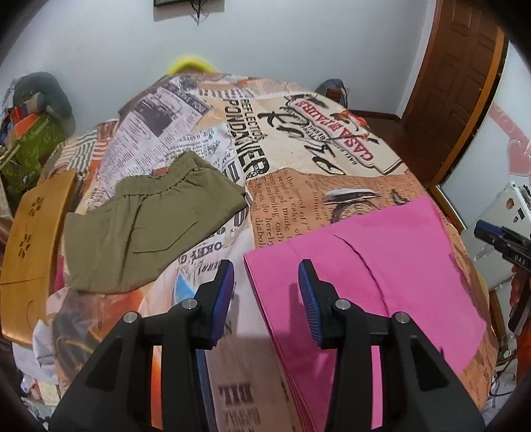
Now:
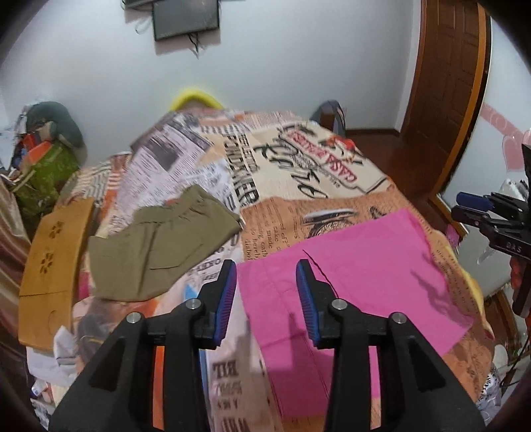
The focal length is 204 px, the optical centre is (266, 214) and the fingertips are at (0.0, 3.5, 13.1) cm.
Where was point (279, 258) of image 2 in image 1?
[300, 243]
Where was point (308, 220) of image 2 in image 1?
[329, 199]
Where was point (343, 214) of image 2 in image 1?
[366, 195]
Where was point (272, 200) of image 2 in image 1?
[285, 171]
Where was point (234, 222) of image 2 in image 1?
[238, 196]
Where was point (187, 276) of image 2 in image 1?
[179, 263]
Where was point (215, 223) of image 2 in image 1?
[214, 196]
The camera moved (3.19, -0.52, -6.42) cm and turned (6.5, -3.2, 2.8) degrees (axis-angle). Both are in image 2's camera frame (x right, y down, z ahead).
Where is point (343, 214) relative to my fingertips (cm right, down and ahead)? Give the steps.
Same point in image 1: (366, 195)
Lens distortion: too large to triangulate
Estimated depth ~ 34.5 cm
Right of the camera ~ 13.8 cm
Down from the camera ~ 0.0 cm
Offset = (right, down, depth) - fingertips = (13.8, 0.0, 34.5) - (0.0, 3.5, 13.1) = (13.8, -3.5, 21.4) cm
Would the fingertips close on that exact spot? no
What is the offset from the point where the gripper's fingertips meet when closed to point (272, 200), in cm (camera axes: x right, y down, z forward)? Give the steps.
Same point in image 1: (285, 171)
Lens distortion: small
Corrected for the turn = (285, 171) rotated by (-6.5, 3.2, -2.8) degrees = (295, 193)
Shift in x = 295 - 272 = 23 px
Pixels from centre = 295 - 266 = 29 px
Depth = (focal length * move right - pixels from centre * move ahead) / shift = (204 * 3.19 - 29 * (-6.42)) / 23 = (650.76 - (-186.18)) / 23 = 836.94 / 23 = 36.4 cm
Right of the camera = (x - centre x) * depth / focal length = (272 - 266) * 36.4 / 204 = 1.1 cm
Down from the camera = (y - centre y) * depth / focal length = (200 - 214) * 36.4 / 204 = -2.5 cm
Offset = (right, down, depth) - fingertips = (1.1, -2.5, 36.4) - (0.0, 3.5, 13.1) = (1.1, -6.0, 23.3) cm
Would the fingertips close on that exact spot? no
